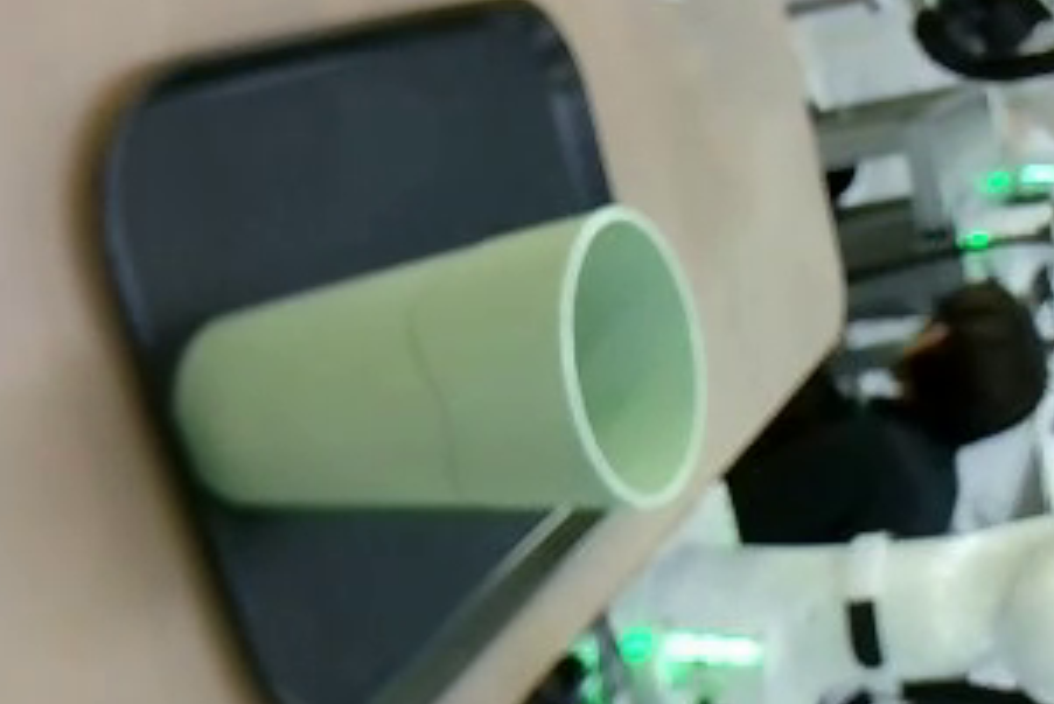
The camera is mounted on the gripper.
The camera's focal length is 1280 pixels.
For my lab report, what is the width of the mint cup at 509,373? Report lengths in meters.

0.073 m

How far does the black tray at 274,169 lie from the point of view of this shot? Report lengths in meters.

0.453 m

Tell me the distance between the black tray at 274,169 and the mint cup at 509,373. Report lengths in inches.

7.2 in

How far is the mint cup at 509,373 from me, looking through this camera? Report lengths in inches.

13.1 in

